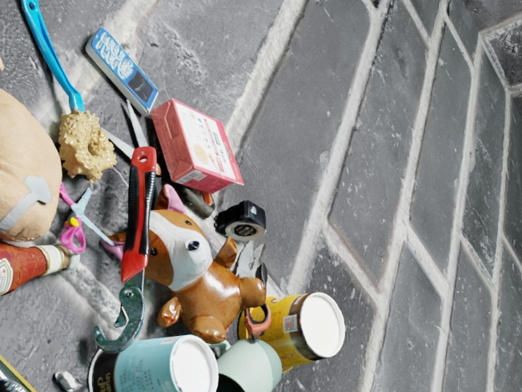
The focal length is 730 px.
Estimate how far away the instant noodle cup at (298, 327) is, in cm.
106.7
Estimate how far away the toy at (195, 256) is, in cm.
93.1
